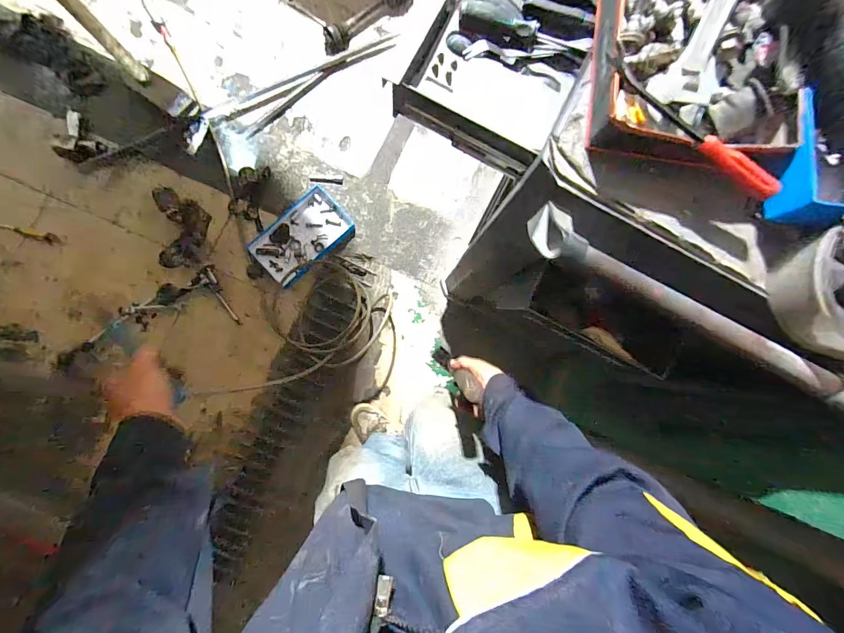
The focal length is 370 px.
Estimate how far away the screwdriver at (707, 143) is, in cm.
36.8
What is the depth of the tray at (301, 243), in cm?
138.6
